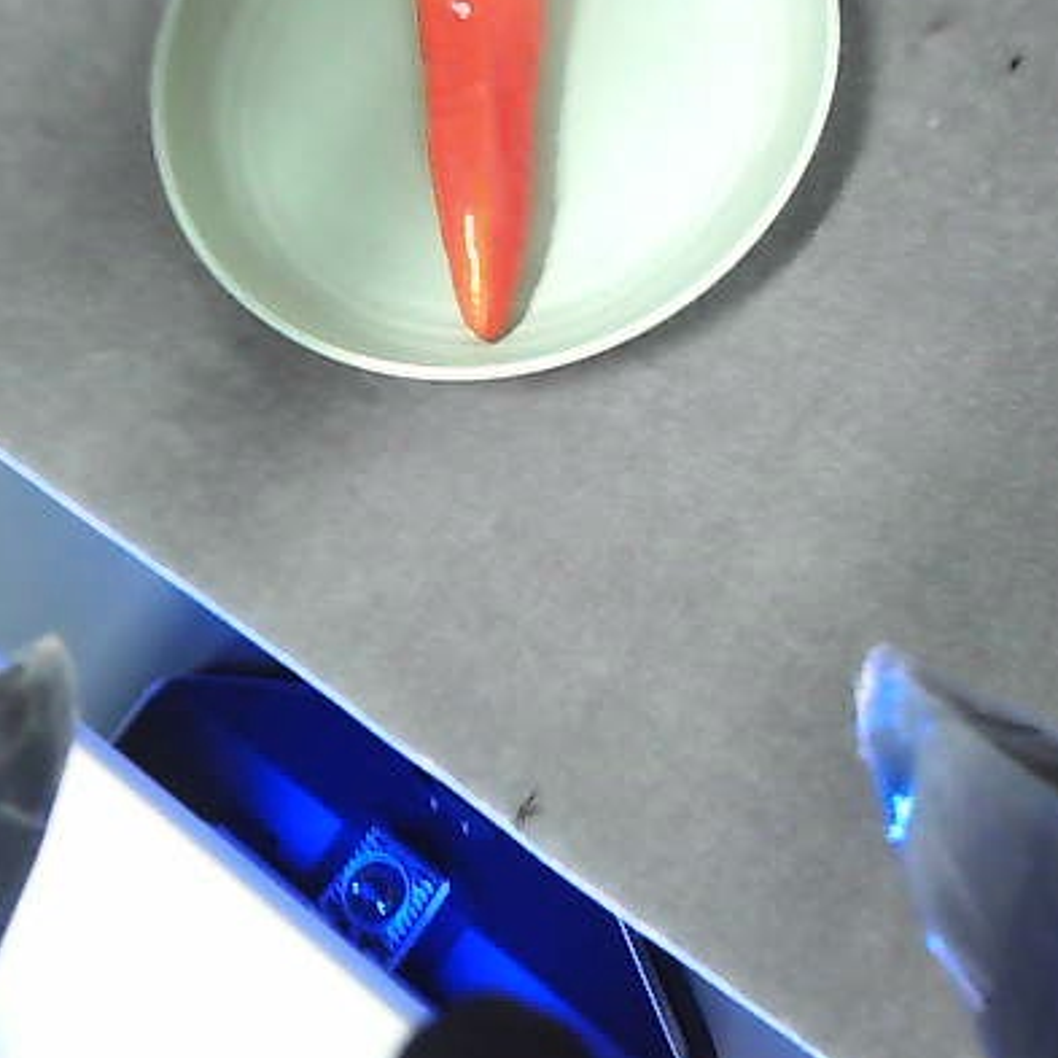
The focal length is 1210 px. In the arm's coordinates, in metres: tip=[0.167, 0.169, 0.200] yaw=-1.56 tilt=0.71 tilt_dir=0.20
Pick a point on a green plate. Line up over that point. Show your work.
Green plate: pixel (695, 20)
Going straight down, the gripper lands at: (587, 783)
Offset right in the image ~ 0.037 m
Offset up in the image ~ 0.219 m
Image right, in the arm's axes = (cos(yaw), sin(yaw)) = (cos(-1.56), sin(-1.56)) = (0.011, -1.000)
Image up, in the arm's axes = (-sin(yaw), cos(yaw)) = (1.000, 0.011)
Move = offset right * image right + offset up * image up = 0.037 * (0.011, -1.000) + 0.219 * (1.000, 0.011) = (0.219, -0.035) m
Goal = tip + move = (0.167, 0.169) + (0.219, -0.035) = (0.386, 0.134) m
Distance to move = sqrt(0.219**2 + (-0.035)**2) = 0.222 m
Lined up to begin with (within 0.02 m)? 0.222 >= 0.02, so no
